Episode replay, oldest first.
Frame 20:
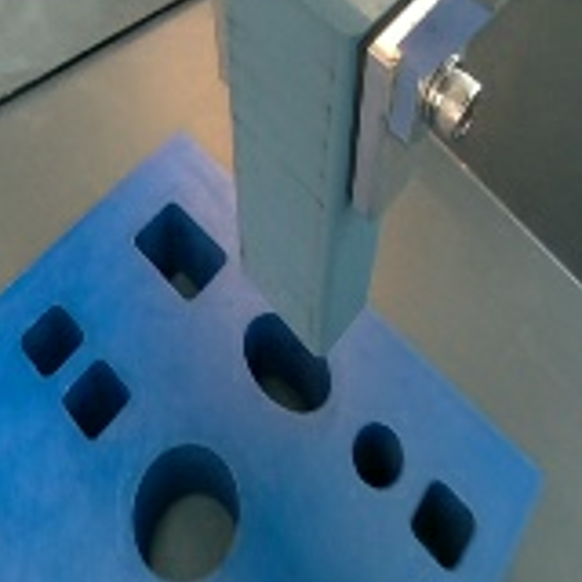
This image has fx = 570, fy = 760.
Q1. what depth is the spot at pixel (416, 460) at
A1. About 25.1 cm.

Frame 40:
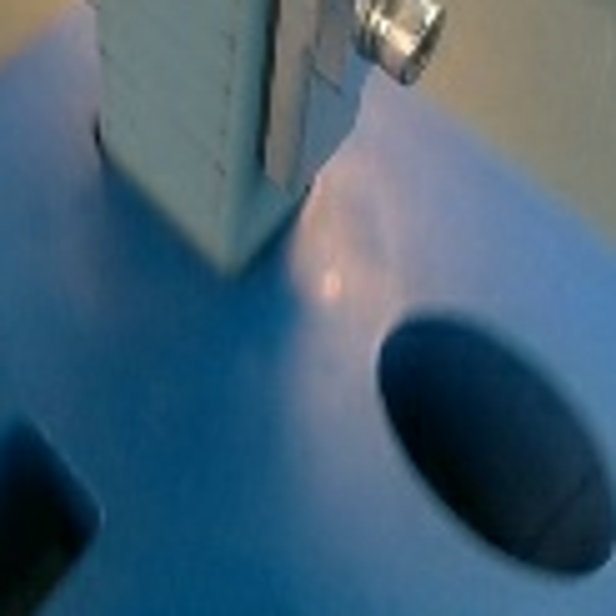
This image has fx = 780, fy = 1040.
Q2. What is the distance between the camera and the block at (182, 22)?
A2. Roughly 11.8 cm.

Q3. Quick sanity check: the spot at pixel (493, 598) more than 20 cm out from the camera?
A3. No

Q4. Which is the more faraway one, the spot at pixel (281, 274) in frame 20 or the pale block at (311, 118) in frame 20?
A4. Looks like the spot at pixel (281, 274) in frame 20.

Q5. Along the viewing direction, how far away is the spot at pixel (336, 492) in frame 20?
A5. Roughly 24.3 cm.

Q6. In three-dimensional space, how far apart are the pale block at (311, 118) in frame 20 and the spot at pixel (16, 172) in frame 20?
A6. They're about 30.4 cm apart.

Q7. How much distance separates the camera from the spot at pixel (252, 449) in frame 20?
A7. Looks like 24.7 cm.

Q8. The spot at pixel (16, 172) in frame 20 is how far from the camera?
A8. I'd estimate 36.2 cm.

